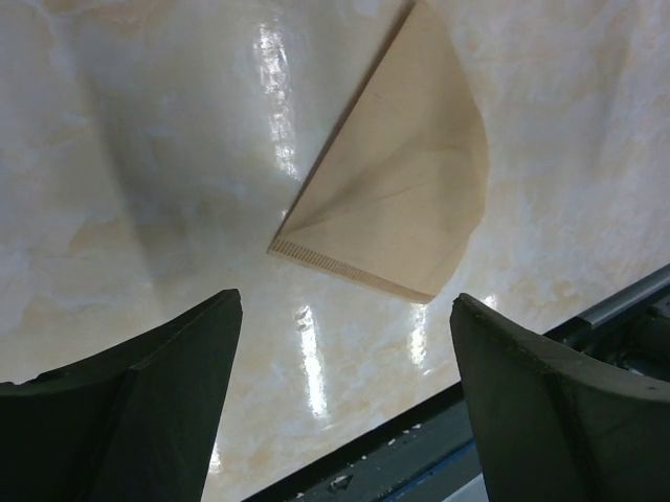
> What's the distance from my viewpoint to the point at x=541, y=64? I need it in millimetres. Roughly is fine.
I'd say 209 mm.
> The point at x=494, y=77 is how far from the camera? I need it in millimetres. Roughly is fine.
The point at x=494, y=77 sits about 197 mm away.
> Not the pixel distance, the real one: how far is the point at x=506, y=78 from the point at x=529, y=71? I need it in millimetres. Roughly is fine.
Just about 16 mm.
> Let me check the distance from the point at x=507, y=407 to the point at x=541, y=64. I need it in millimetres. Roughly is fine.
Approximately 186 mm.
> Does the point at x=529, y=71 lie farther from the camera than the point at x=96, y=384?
Yes
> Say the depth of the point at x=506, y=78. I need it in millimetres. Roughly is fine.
Roughly 201 mm from the viewpoint.
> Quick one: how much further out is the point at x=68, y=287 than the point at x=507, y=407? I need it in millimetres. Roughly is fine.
42 mm farther.
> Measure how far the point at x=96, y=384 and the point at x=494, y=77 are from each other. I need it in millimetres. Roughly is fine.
204 mm
